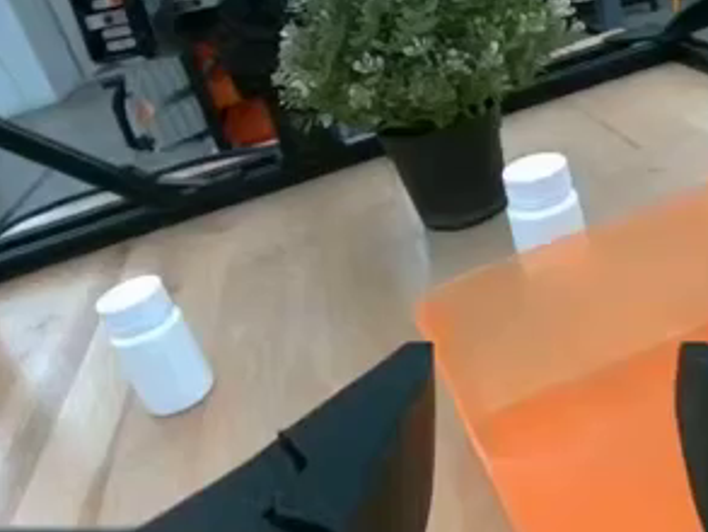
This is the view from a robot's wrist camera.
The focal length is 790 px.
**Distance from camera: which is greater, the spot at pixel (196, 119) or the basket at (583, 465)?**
spot at pixel (196, 119)

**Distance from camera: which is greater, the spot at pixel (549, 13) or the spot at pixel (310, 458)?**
spot at pixel (549, 13)

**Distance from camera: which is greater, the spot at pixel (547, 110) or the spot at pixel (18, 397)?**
spot at pixel (547, 110)

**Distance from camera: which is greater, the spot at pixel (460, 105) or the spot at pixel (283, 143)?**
spot at pixel (283, 143)

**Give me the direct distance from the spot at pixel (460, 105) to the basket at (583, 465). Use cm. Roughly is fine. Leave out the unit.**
27

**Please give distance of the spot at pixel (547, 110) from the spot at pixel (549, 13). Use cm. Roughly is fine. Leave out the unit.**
26

